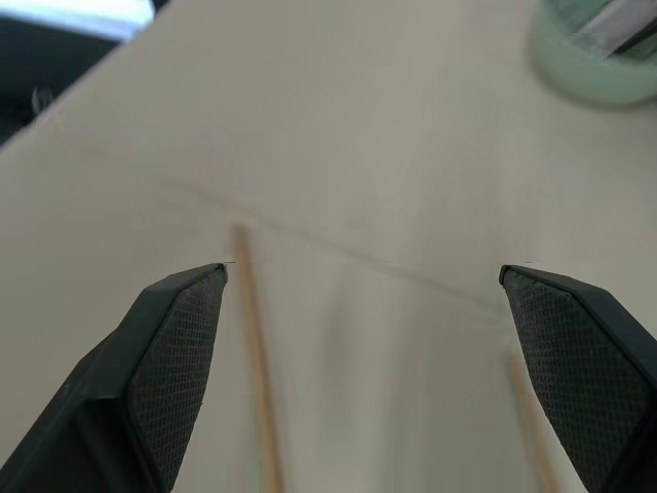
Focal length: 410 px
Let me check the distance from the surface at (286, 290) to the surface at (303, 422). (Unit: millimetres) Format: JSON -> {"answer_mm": 72}
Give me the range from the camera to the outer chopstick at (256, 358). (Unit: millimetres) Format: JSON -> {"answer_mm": 212}
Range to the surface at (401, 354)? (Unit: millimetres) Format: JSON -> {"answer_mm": 219}
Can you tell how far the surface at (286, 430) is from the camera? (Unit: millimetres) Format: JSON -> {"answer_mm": 195}
